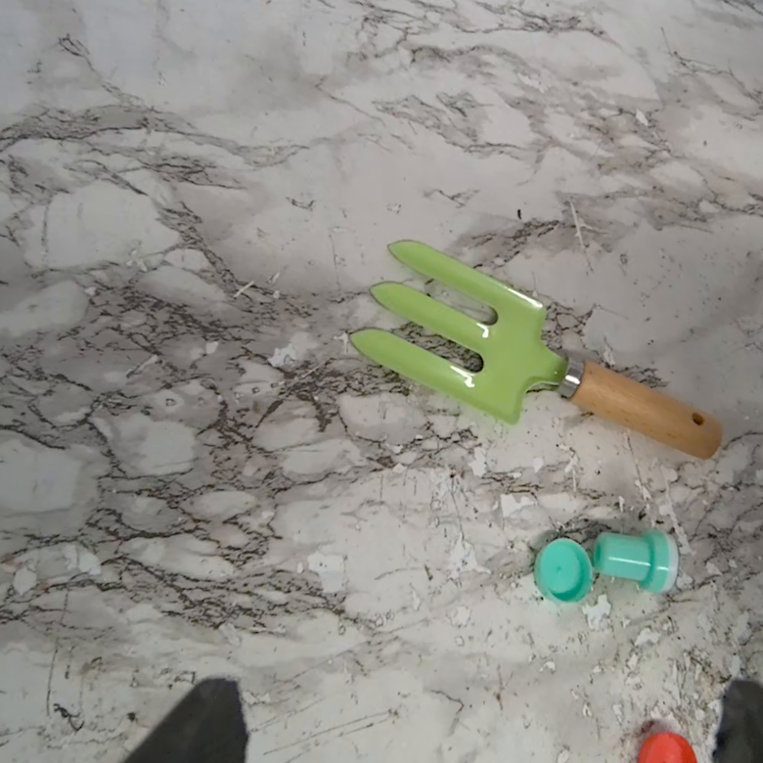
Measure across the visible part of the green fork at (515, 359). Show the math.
True span ≈ 18.8 cm
Edge pixels: (372, 289), (710, 455)
Span in pixels = √((710 - 372)² + (455 - 289)²) = 377 px
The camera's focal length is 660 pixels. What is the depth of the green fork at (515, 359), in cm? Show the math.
Distance = focal length · true span / span in pixels = 660 · 18.8 / 377 = 32.9 cm
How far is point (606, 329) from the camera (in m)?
0.37
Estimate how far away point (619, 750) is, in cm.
28.6
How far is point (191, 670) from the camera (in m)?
0.24
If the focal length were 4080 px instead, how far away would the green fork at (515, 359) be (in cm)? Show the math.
Distance = focal length · true span / span in pixels = 4080 · 18.8 / 377 = 203.5 cm
